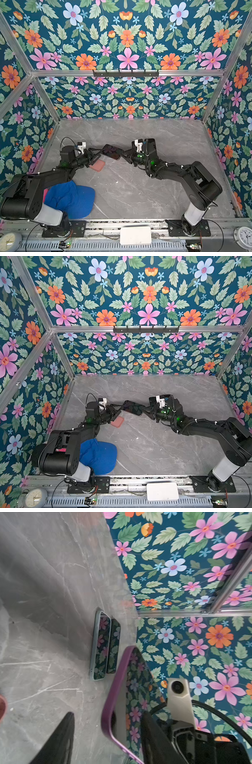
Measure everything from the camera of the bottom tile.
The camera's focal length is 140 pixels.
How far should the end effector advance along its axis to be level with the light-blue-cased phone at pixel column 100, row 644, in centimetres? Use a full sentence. The approach-axis offset between the TCP and the light-blue-cased phone at pixel column 100, row 644 is 22.4 centimetres.
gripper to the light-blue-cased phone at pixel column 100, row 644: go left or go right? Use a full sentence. To bring the tool in line with the light-blue-cased phone at pixel column 100, row 644, nudge it left.
